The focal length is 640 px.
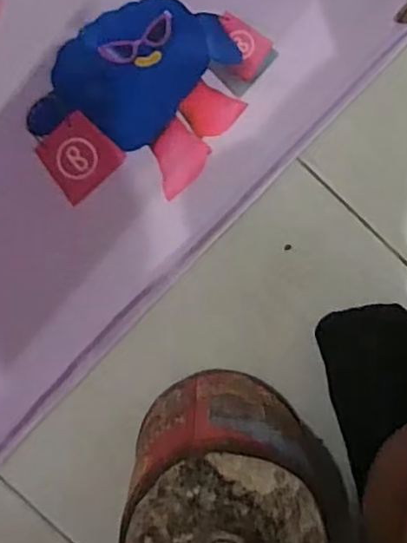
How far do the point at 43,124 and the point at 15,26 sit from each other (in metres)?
0.087

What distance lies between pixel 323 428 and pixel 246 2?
0.379 metres

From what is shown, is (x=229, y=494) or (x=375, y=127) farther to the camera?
(x=375, y=127)

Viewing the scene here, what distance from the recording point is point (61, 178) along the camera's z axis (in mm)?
562

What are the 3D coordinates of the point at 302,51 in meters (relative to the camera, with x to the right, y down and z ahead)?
(0.085, -0.189, 0.536)

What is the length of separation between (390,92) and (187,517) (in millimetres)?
377

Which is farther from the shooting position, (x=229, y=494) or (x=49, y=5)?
(x=49, y=5)

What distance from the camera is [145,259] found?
22.39 inches

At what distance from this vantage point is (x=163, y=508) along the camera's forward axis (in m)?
0.446

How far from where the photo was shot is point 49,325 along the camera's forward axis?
1.913 feet

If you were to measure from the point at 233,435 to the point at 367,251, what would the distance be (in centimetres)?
20.9

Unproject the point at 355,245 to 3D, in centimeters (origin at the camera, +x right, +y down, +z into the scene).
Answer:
(13.4, -2.3, 55.9)

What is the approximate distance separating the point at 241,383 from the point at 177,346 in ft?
0.218

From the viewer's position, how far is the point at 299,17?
0.533 metres

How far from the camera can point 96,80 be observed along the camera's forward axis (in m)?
0.546

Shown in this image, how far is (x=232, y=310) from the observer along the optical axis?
22.69 inches

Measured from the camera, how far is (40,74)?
557mm

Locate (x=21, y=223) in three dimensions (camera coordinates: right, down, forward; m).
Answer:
(-0.162, -0.043, 0.573)

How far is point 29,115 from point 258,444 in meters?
0.338

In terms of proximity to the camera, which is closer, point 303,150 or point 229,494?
point 229,494

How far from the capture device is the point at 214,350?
0.581 metres
